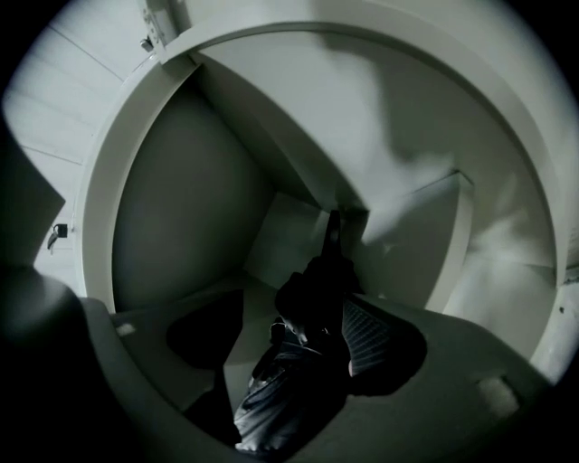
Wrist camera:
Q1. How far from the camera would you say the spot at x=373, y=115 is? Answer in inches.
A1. I'd estimate 2.4 in.

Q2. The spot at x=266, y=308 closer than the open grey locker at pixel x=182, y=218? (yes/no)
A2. No.

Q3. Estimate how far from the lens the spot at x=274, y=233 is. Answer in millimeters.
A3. 394 mm or so.

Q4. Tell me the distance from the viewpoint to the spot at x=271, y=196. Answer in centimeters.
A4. It's about 37.4 cm away.

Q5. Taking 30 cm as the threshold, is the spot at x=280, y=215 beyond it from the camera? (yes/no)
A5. Yes.

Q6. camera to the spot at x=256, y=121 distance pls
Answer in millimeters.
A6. Looks like 114 mm.

